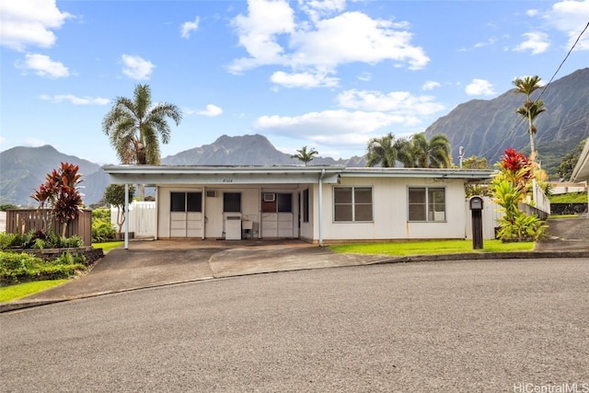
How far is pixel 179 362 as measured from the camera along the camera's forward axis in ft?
14.4

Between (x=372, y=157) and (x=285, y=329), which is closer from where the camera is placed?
(x=285, y=329)

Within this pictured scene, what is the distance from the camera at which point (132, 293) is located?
862 cm

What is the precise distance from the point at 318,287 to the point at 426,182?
9.64m

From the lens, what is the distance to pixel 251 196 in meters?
19.3

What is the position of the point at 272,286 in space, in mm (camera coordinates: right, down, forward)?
(-403, 1681, 8078)

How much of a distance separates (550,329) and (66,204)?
12.0 m

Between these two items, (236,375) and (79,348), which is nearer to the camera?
(236,375)

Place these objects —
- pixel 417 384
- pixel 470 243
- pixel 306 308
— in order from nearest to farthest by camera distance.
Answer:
pixel 417 384, pixel 306 308, pixel 470 243

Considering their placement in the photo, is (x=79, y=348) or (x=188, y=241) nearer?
(x=79, y=348)

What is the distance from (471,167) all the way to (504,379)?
49.8 metres

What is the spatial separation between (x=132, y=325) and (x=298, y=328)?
2459 millimetres

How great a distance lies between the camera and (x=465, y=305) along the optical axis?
5.80 meters

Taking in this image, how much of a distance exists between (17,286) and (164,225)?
373 inches

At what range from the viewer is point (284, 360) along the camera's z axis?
4.19 meters

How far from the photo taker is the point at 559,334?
14.6 feet

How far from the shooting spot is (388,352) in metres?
4.22

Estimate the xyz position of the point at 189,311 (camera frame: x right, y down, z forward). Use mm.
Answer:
(-1591, 1737, 6543)

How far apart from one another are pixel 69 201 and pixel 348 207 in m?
9.05

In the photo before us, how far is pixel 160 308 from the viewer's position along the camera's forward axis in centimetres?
692

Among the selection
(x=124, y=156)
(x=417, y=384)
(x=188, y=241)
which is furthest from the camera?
(x=124, y=156)

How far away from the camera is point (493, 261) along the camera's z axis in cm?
998

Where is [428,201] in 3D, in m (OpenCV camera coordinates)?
(4.98, 0.17, 16.11)
